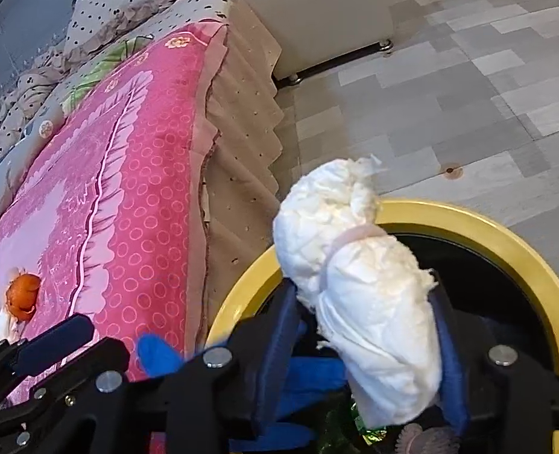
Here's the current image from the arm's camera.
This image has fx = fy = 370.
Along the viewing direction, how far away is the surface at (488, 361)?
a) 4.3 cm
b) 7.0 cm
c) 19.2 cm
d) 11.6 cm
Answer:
b) 7.0 cm
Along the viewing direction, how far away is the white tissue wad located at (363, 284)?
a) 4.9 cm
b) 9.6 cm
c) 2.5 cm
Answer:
b) 9.6 cm
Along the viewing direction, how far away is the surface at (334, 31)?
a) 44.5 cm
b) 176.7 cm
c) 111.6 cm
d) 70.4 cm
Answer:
c) 111.6 cm
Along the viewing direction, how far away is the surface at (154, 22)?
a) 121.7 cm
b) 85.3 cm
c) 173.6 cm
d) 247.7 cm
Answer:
a) 121.7 cm
